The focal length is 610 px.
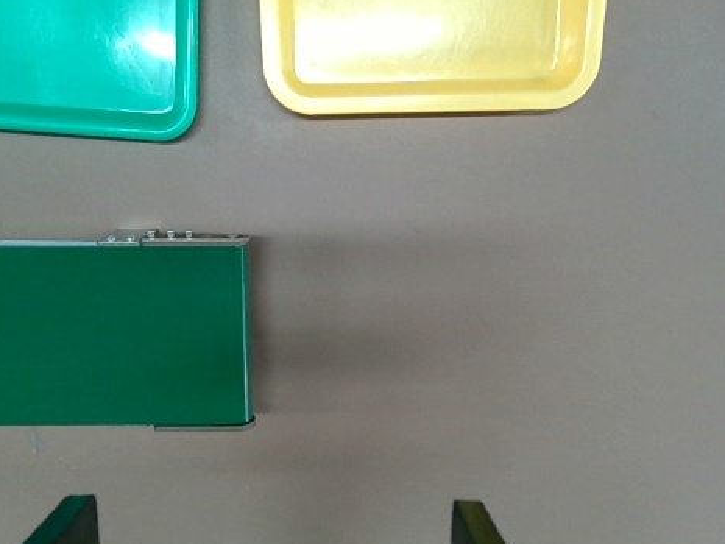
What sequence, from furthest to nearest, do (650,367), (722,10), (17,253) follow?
(650,367) → (722,10) → (17,253)

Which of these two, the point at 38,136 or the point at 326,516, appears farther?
the point at 326,516

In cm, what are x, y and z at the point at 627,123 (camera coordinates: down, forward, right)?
(-12.5, 53.1, 22.4)

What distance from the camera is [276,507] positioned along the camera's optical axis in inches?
23.00

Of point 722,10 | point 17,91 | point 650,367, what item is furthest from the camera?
point 650,367

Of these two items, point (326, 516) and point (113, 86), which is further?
point (326, 516)

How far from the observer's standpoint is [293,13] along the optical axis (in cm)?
48.4

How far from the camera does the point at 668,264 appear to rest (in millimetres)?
563

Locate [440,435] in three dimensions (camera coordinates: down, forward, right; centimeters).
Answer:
(15.8, 58.2, 7.4)

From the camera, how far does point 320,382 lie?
1.832 feet

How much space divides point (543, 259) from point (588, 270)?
0.143ft

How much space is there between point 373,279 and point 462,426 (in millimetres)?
170

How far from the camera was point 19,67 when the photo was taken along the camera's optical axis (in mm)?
474

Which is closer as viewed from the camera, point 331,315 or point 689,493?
point 331,315

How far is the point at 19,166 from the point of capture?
1.611 ft

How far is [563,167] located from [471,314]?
0.490 feet

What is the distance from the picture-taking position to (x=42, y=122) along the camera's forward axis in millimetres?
463

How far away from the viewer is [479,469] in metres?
0.594

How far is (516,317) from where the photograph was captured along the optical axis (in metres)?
0.561

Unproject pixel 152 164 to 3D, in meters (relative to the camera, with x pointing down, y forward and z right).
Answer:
(-0.091, 0.501, -0.178)

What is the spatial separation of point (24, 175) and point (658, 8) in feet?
1.779

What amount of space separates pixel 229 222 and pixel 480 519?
16.53 inches

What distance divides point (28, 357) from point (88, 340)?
5.0 centimetres
